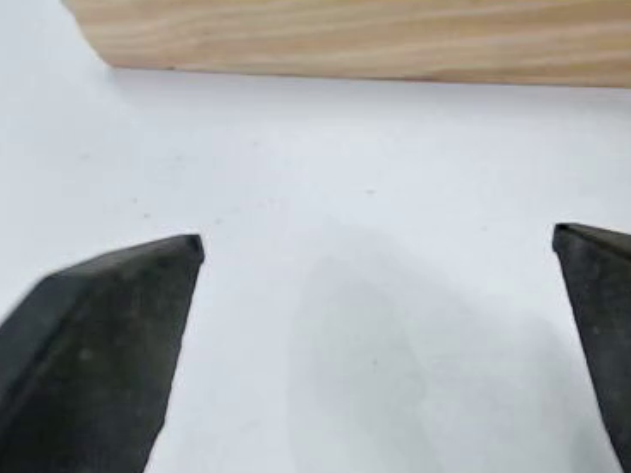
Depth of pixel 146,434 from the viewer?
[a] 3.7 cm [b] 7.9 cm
b

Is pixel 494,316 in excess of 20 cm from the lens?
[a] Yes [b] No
b

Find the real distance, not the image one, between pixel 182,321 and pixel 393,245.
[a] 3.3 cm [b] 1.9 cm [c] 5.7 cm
c

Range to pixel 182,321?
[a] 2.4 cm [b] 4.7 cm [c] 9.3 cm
c

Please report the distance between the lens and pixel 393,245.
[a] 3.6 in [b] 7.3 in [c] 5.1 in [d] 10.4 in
c

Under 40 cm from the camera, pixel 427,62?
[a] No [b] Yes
b

